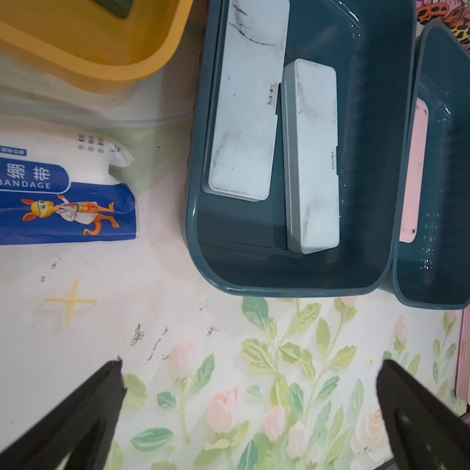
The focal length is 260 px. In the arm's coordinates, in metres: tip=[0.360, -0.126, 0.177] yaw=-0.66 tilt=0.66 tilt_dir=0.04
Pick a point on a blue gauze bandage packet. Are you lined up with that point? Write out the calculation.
Blue gauze bandage packet: pixel (8, 190)
Spot straight below the gripper: (160, 277)
Error right in the image ~ -0.093 m
Error up in the image ~ 0.067 m
Image right, in the arm's axes = (cos(yaw), sin(yaw)) = (cos(-0.66), sin(-0.66)) = (0.790, -0.613)
Image up, in the arm's axes = (-sin(yaw), cos(yaw)) = (0.613, 0.790)
Move = error right * image right + error up * image up = -0.093 * (0.790, -0.613) + 0.067 * (0.613, 0.790) = (-0.032, 0.110) m
Target = tip + move = (0.360, -0.126) + (-0.032, 0.110) = (0.328, -0.016) m
Distance to move = sqrt((-0.032)**2 + 0.110**2) = 0.115 m
Lined up (within 0.02 m)? 0.115 >= 0.02, so no
